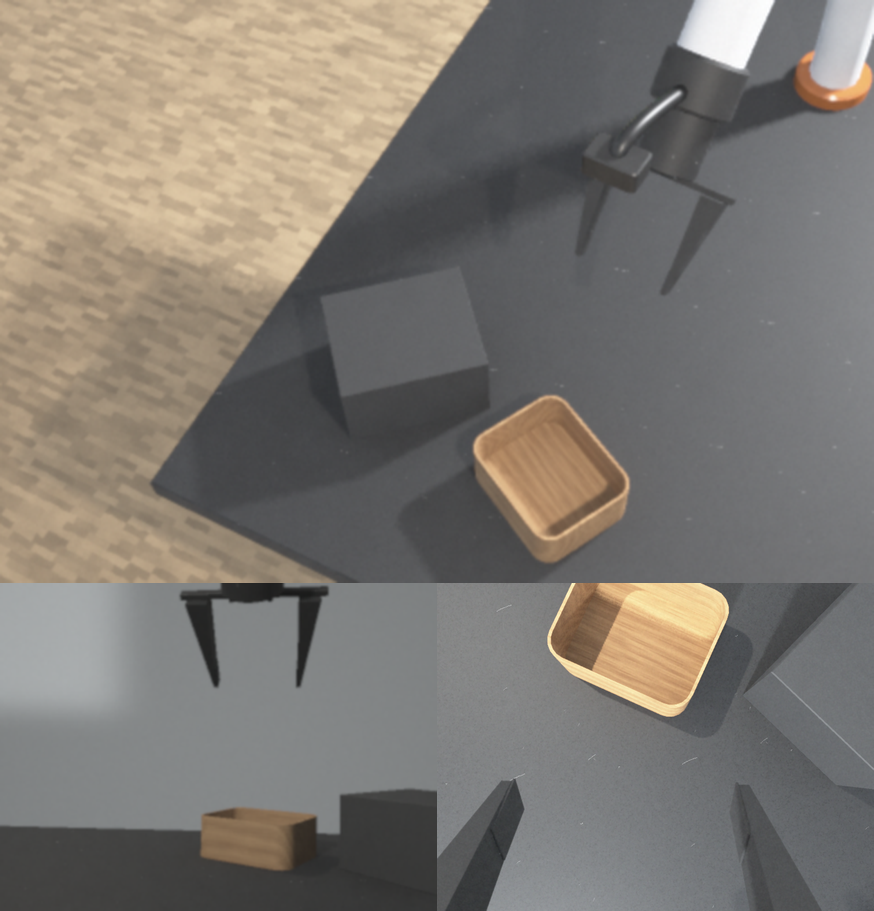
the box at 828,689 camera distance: 26.2 cm
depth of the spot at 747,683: 35.2 cm
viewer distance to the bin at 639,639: 35.1 cm
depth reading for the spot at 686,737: 35.0 cm
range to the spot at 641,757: 34.9 cm
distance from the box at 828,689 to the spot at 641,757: 17.0 cm
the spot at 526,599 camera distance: 35.7 cm
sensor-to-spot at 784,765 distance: 34.8 cm
